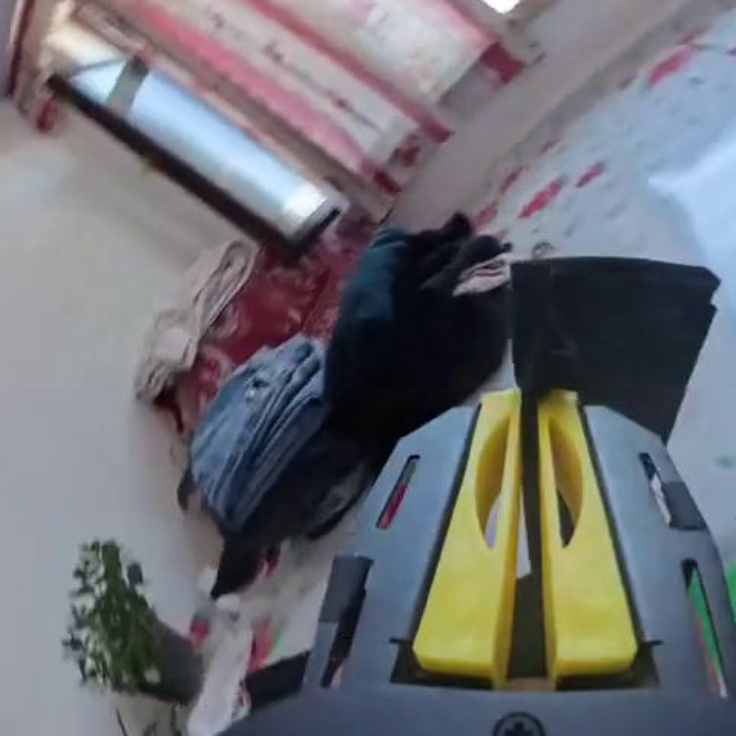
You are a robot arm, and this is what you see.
What's the spatial distance between the surface at 385,729 and the surface at 371,200?
214 centimetres.
please estimate depth for the surface at 466,52
145 centimetres.
Find which of the surface at 197,192 and the surface at 285,543 lies farther from the camera.
The surface at 197,192.
